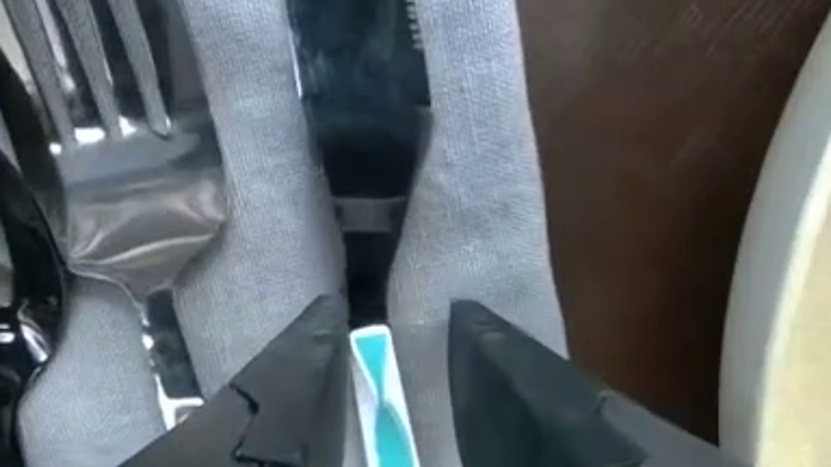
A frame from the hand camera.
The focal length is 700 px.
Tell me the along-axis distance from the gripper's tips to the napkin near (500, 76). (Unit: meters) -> Around 0.007 m to go.
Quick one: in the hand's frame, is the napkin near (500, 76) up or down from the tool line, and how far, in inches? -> It's 1.5 in up.
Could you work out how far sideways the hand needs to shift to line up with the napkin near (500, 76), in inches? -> 0.5 in to the right or so.
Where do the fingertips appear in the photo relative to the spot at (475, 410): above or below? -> In the photo, the fingertips are above the spot at (475, 410).
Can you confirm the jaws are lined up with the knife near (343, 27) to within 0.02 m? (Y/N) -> N
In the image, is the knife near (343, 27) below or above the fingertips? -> In the image, the knife near (343, 27) is above the fingertips.
